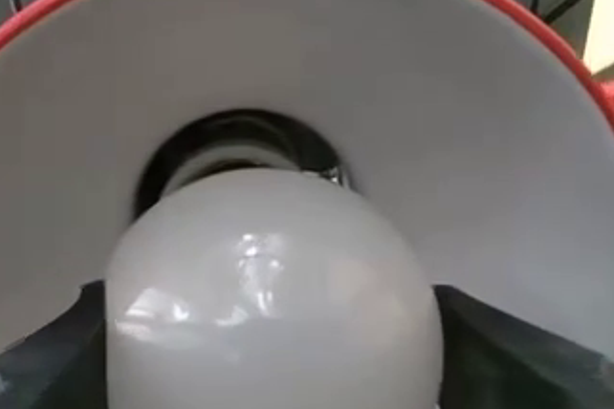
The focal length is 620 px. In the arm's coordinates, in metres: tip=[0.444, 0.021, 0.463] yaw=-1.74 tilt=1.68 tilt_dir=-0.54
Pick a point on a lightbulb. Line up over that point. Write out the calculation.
Lightbulb: at (270, 320)
Going straight down, the gripper lands at: (279, 311)
Error right in the picture ≈ 0.001 m
Error up in the picture ≈ -0.024 m
Picture right, in the arm's axes = (cos(yaw), sin(yaw)) = (cos(-1.74), sin(-1.74)) = (-0.168, -0.986)
Picture up, in the arm's axes = (-sin(yaw), cos(yaw)) = (0.986, -0.168)
Move = error right * picture right + error up * picture up = 0.001 * (-0.168, -0.986) + (-0.024) * (0.986, -0.168) = (-0.024, 0.003) m
New position = tip + move = (0.444, 0.021) + (-0.024, 0.003) = (0.420, 0.024) m
Length of the move = sqrt((-0.024)^2 + 0.003^2) = 0.024 m
Already lined up (within 0.02 m)? 0.024 >= 0.02, so no
